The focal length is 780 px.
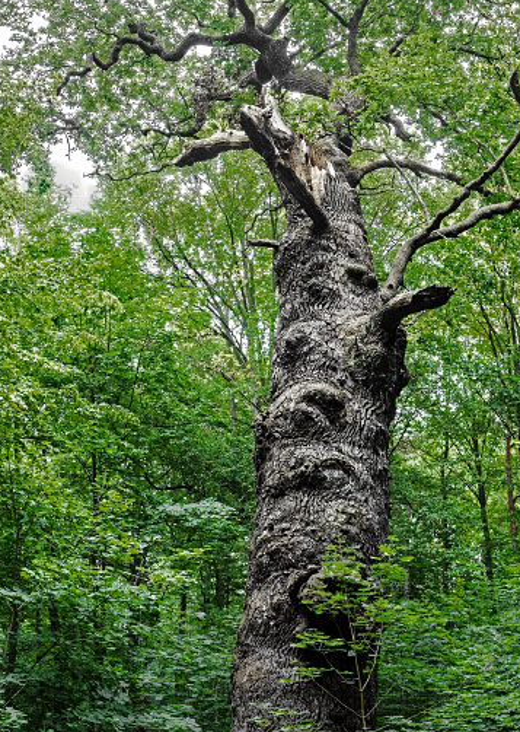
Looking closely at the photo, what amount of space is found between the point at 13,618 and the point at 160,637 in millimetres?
1237

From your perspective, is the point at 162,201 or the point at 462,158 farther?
the point at 162,201

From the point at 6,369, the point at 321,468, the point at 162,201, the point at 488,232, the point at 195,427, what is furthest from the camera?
the point at 162,201

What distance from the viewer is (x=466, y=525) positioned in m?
11.4

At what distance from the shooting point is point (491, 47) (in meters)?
8.23

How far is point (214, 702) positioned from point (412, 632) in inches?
118

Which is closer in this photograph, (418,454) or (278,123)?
(278,123)

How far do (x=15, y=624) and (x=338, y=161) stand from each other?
5.72m

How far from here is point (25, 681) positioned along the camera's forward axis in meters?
5.56

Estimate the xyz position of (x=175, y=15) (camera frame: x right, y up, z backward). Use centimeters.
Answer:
(-105, 438, -1012)

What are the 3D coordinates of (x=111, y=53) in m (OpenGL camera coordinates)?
(-1.94, 4.09, -10.62)

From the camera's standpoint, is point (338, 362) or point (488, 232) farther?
point (488, 232)

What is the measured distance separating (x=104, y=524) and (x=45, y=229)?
23.3 ft

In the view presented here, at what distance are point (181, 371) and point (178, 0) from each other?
439cm

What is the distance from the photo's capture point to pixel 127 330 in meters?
9.35

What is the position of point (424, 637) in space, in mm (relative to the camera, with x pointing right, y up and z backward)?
(1340, -2213, -6159)

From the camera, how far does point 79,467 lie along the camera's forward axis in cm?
838

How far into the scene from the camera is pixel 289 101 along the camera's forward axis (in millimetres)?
9336

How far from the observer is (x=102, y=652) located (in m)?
6.43

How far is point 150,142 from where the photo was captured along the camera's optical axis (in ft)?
41.1

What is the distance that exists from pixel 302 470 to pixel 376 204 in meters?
9.53

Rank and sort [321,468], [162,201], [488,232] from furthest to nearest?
1. [162,201]
2. [488,232]
3. [321,468]

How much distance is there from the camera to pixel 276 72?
1044 cm
